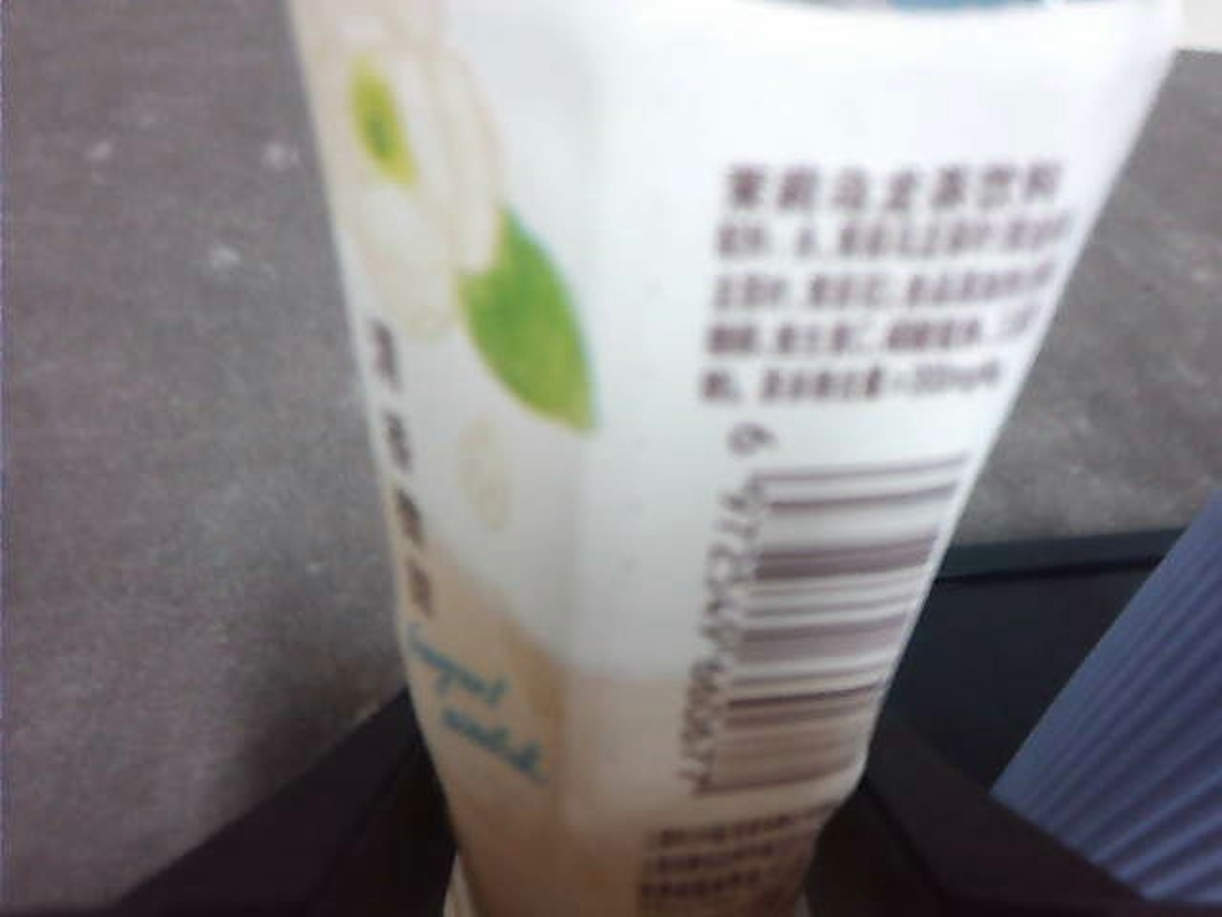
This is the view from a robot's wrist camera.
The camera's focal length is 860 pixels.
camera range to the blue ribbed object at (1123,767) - 14.0 centimeters
